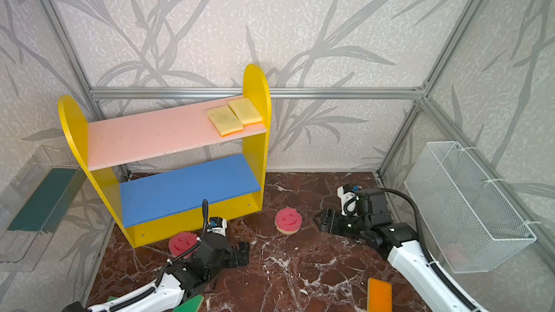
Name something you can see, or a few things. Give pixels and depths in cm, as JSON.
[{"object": "orange yellow sponge", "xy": [379, 296], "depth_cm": 86.5}, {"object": "aluminium enclosure frame", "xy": [136, 93], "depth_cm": 95.4}, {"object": "dark green scouring pad", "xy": [48, 205], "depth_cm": 64.6}]
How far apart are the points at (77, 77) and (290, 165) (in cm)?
89.2
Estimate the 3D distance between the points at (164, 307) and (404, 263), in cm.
48.7
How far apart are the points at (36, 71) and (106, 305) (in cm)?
69.0
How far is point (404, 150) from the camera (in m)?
1.129
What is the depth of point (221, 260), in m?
0.649
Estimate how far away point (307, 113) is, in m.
1.063
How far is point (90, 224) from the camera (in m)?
1.009
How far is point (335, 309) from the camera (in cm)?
85.1
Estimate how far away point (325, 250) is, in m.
0.988
